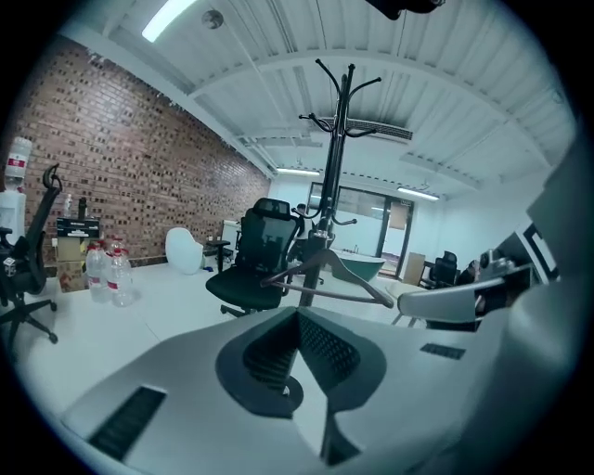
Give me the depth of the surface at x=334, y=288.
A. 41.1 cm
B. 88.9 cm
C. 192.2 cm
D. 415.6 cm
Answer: D
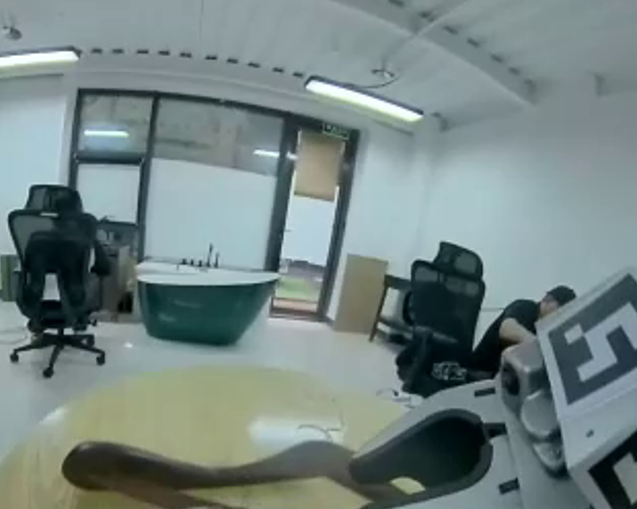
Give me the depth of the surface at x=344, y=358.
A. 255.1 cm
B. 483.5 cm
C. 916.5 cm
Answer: B
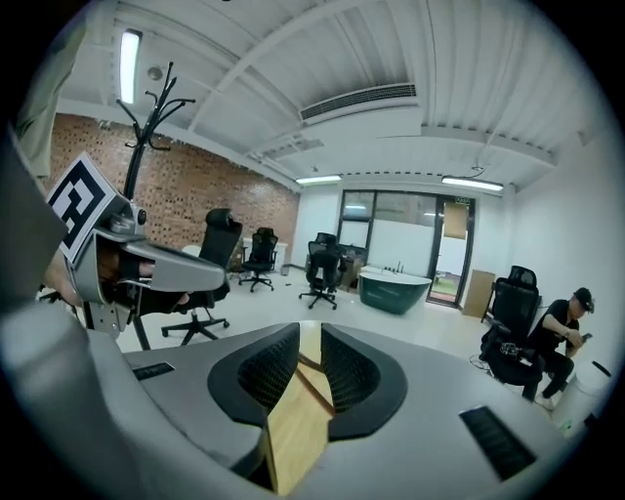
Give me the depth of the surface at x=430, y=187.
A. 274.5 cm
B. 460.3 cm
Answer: B
